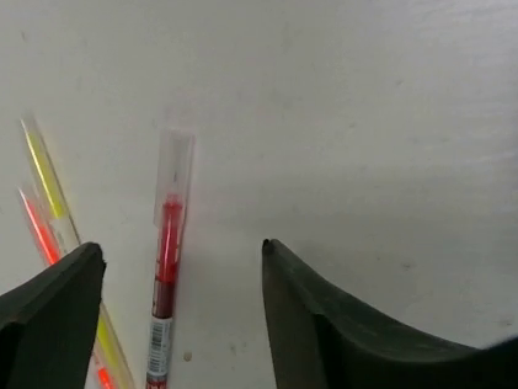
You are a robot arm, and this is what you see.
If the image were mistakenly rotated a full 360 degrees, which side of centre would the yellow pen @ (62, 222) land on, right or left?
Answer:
left
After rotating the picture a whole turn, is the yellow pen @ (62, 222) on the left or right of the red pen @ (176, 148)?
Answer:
left
